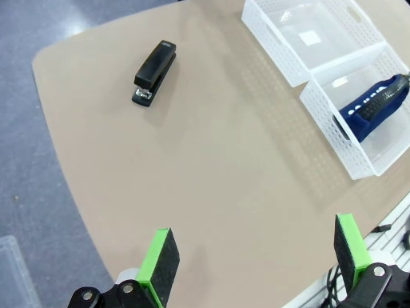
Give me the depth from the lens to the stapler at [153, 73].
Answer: The camera is 43.0cm from the stapler at [153, 73].
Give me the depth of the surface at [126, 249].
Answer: The camera is 39.6cm from the surface at [126, 249].
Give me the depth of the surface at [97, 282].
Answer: The camera is 115.0cm from the surface at [97, 282].
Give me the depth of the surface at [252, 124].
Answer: The camera is 49.8cm from the surface at [252, 124].
